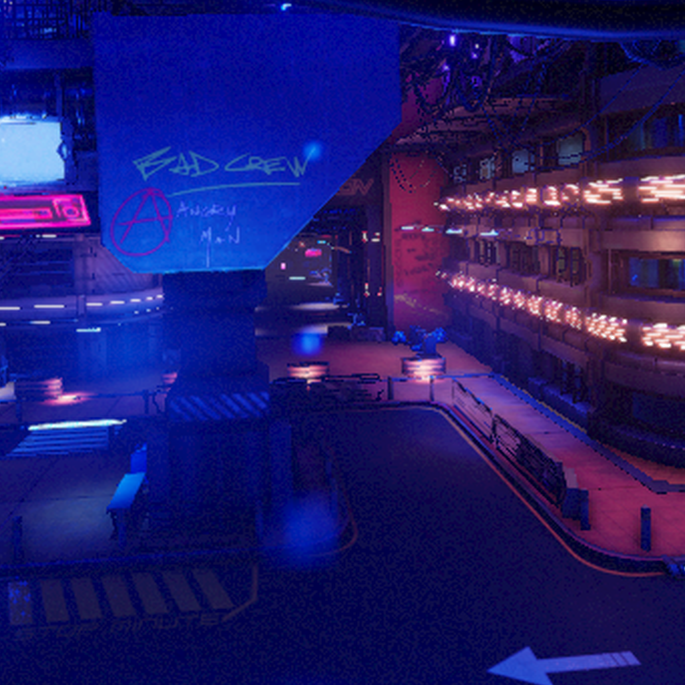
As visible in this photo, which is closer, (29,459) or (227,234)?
(227,234)

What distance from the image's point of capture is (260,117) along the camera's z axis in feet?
48.2

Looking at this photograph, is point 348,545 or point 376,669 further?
point 348,545

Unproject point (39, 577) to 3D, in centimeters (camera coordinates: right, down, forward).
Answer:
(-763, 568, 1697)

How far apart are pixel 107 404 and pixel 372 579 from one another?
18717mm

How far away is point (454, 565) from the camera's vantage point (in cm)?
1729

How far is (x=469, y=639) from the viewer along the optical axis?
14.6 meters

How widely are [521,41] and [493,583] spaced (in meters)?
24.4

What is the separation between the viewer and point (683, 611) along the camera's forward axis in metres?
15.4

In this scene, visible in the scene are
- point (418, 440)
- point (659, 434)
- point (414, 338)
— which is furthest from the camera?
point (414, 338)

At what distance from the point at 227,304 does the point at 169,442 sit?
4.14 metres

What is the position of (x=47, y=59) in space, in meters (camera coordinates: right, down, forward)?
(-6.97, -6.69, 13.90)

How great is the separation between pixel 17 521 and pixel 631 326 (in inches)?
753

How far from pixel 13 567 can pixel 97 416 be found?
1257cm

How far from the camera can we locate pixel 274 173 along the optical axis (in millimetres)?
14987

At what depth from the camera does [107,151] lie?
14.4 m

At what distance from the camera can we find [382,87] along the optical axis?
14.9 m

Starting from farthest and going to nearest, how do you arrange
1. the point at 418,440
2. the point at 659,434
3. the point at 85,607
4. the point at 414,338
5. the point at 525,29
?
the point at 414,338 → the point at 418,440 → the point at 659,434 → the point at 85,607 → the point at 525,29

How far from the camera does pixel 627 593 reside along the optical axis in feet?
52.7

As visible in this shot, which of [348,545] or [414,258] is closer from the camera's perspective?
[348,545]

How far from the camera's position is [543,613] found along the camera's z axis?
606 inches

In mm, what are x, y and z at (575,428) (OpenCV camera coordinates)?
(8905, 3026, 26217)

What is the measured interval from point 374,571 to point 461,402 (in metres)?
14.0
